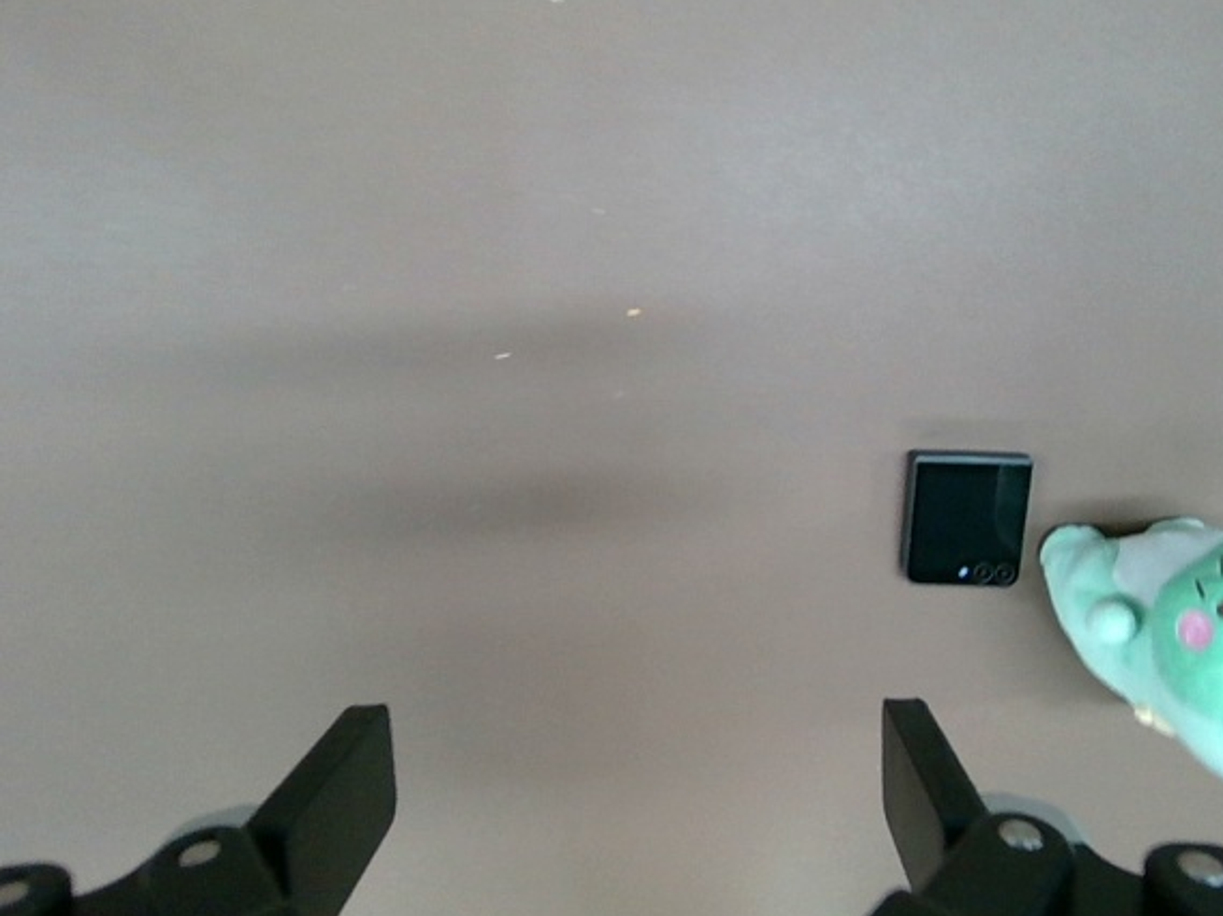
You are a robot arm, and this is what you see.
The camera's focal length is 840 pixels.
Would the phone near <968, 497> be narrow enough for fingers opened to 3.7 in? yes
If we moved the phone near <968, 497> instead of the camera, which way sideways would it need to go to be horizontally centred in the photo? left
